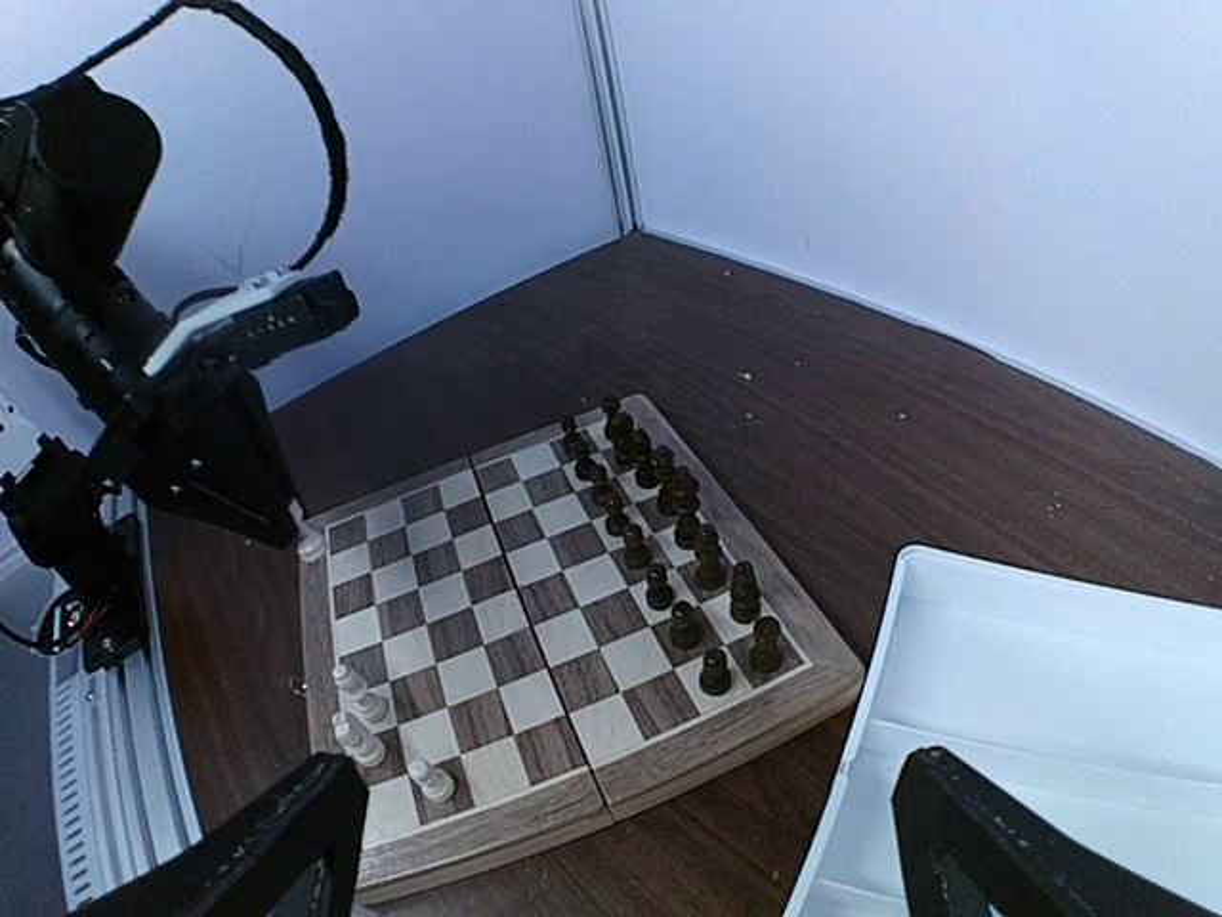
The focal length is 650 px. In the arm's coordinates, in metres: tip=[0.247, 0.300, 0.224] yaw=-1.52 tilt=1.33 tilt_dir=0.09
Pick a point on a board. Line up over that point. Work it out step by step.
Board: at (472, 587)
Spot straight below the gripper: below the image
Gap right in the image ~ -0.123 m
Gap up in the image ~ 0.214 m
Image right, in the arm's axes = (cos(yaw), sin(yaw)) = (cos(-1.52), sin(-1.52)) = (0.051, -0.999)
Image up, in the arm's axes = (-sin(yaw), cos(yaw)) = (0.999, 0.051)
Move = gap right * image right + gap up * image up = -0.123 * (0.051, -0.999) + 0.214 * (0.999, 0.051) = (0.208, 0.134) m
New position = tip + move = (0.247, 0.300) + (0.208, 0.134) = (0.455, 0.434) m
Distance to move = sqrt(0.208**2 + 0.134**2) = 0.247 m
Lined up already (within 0.02 m)? 0.247 >= 0.02, so no
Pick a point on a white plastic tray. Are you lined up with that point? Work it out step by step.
White plastic tray: at (1072, 688)
Spot straight below the gripper: below the image
Gap right in the image ~ 0.211 m
Gap up in the image ~ 0.102 m
Image right, in the arm's axes = (cos(yaw), sin(yaw)) = (cos(-1.52), sin(-1.52)) = (0.051, -0.999)
Image up, in the arm's axes = (-sin(yaw), cos(yaw)) = (0.999, 0.051)
Move = gap right * image right + gap up * image up = 0.211 * (0.051, -0.999) + 0.102 * (0.999, 0.051) = (0.113, -0.206) m
New position = tip + move = (0.247, 0.300) + (0.113, -0.206) = (0.360, 0.094) m
Distance to move = sqrt(0.113**2 + (-0.206)**2) = 0.235 m
Lined up (within 0.02 m)? 0.235 >= 0.02, so no
